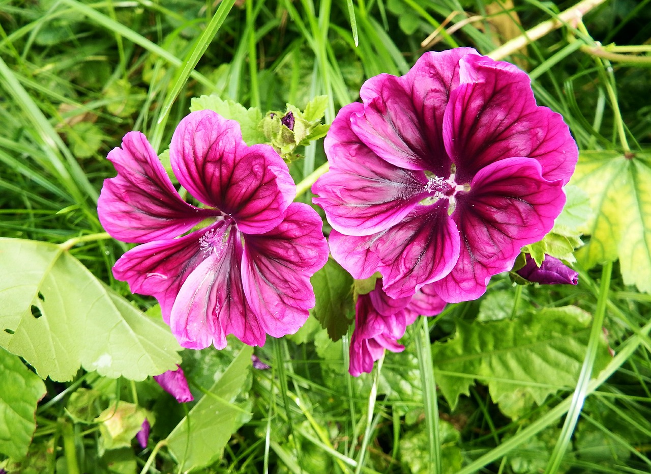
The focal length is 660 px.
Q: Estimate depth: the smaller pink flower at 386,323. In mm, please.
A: 138 mm, roughly.
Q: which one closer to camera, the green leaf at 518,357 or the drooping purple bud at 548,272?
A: The drooping purple bud is nearer the lens.
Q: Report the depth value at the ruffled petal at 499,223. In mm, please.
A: About 117 mm from the camera.
